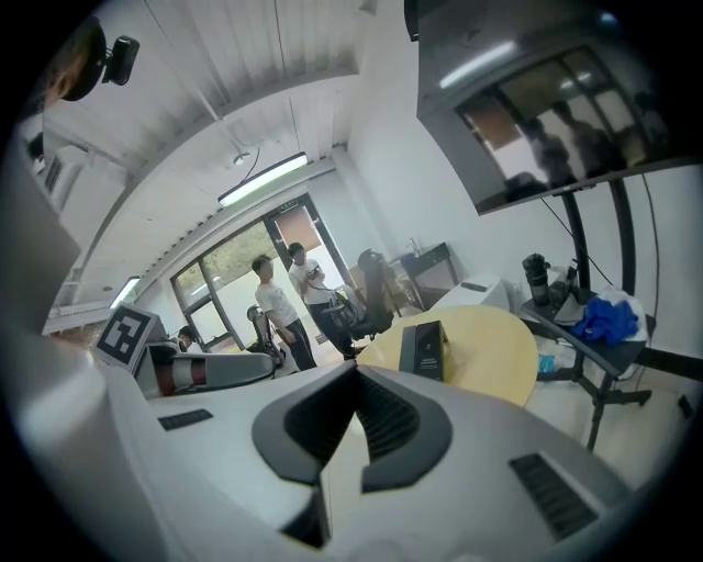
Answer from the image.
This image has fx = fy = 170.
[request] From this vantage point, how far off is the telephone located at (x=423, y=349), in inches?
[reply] ~14.9 inches
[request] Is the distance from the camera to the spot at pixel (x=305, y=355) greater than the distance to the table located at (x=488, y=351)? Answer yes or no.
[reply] yes
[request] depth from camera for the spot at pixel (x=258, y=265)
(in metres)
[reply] ~1.585 metres
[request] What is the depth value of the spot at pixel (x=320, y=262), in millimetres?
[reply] ~2800 millimetres
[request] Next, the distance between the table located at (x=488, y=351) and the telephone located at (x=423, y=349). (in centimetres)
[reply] ~16.5 centimetres
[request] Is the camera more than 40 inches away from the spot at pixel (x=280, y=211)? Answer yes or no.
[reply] yes
